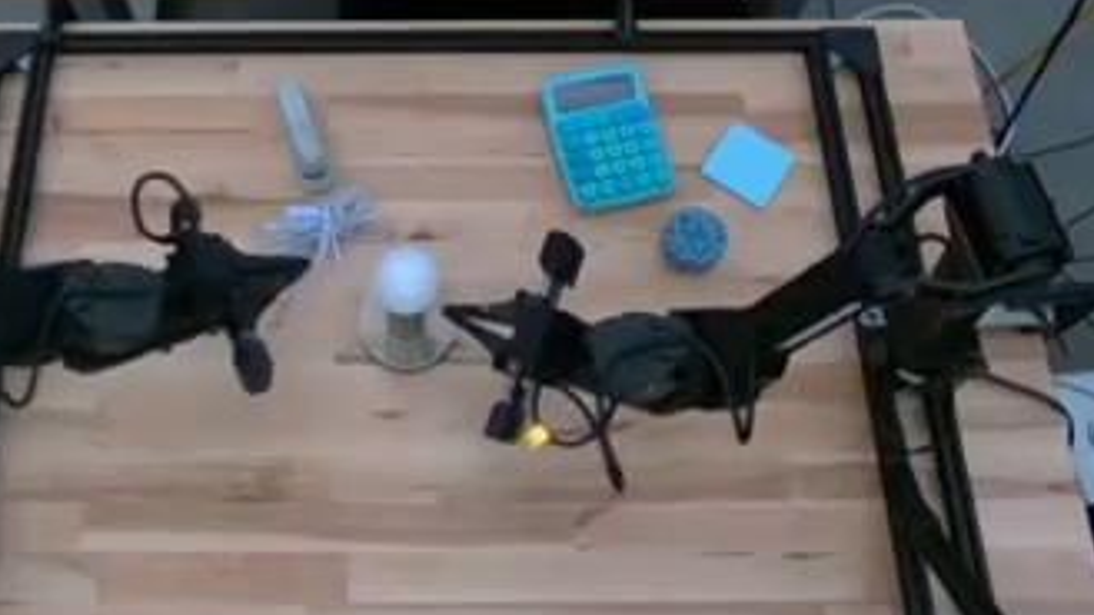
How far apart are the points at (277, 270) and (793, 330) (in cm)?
43.6
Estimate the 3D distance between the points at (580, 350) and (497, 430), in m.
0.095
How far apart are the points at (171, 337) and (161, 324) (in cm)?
1.7
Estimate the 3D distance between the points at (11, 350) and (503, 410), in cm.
39.9
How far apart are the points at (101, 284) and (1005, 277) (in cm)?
62.4
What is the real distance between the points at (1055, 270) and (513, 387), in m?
0.410
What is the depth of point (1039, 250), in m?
0.655
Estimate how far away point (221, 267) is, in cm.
85.2
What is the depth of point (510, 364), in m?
0.909
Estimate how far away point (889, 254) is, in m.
0.703
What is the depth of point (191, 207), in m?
0.927
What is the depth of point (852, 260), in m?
0.714
